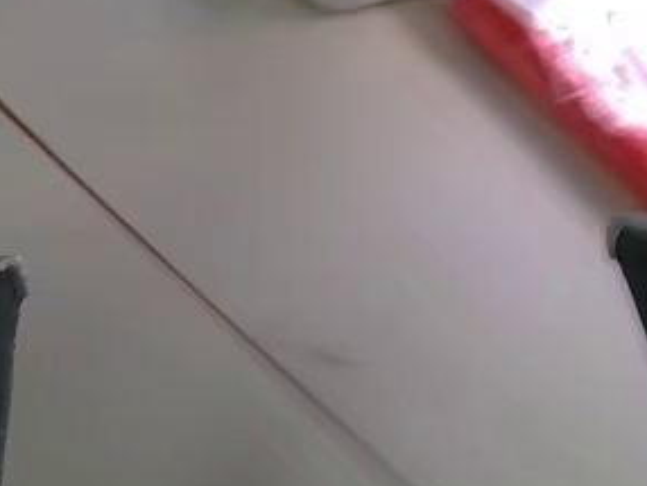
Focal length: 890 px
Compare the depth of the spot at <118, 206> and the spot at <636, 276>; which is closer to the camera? The spot at <636, 276>.
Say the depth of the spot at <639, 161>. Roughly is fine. 38 centimetres.
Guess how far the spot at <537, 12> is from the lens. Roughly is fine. 39 centimetres.
